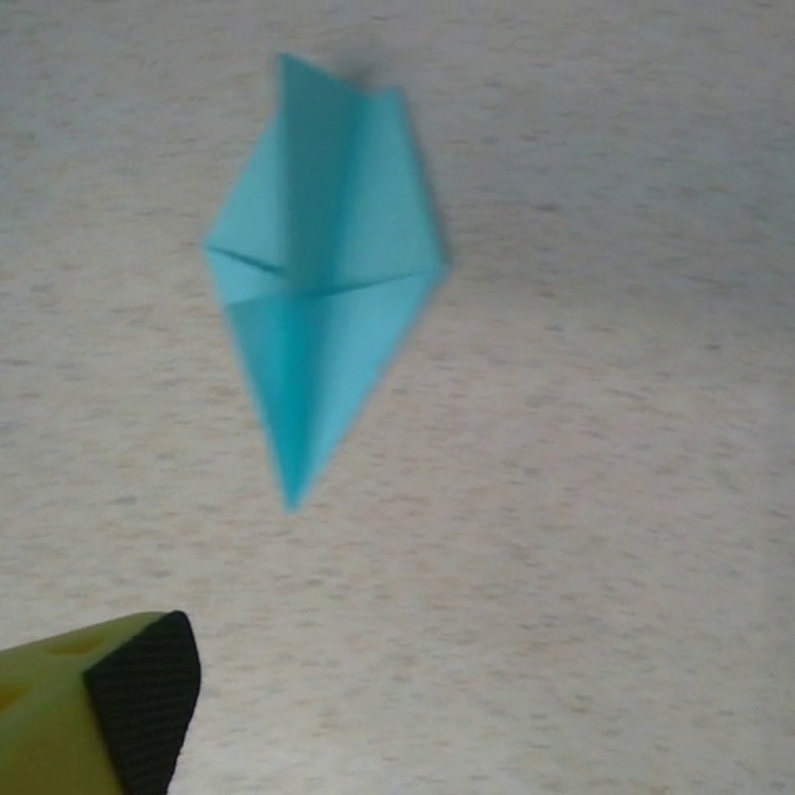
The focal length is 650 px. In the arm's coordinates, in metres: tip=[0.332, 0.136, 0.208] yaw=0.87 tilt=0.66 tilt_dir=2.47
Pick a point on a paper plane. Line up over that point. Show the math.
Paper plane: pixel (317, 282)
Where the gripper would land: (511, 571)
Error right in the image ≈ -0.088 m
Error up in the image ≈ 0.131 m
Image right, in the arm's axes = (cos(yaw), sin(yaw)) = (cos(0.87), sin(0.87)) = (0.645, 0.764)
Image up, in the arm's axes = (-sin(yaw), cos(yaw)) = (-0.764, 0.645)
Move = error right × image right + error up × image up = -0.088 × (0.645, 0.764) + 0.131 × (-0.764, 0.645) = (-0.157, 0.017) m
Goal = tip + move = (0.332, 0.136) + (-0.157, 0.017) = (0.175, 0.153) m
Length of the move = √((-0.157)² + 0.017²) = 0.158 m
Lined up already (within 0.02 m)? 0.158 ≥ 0.02, so no
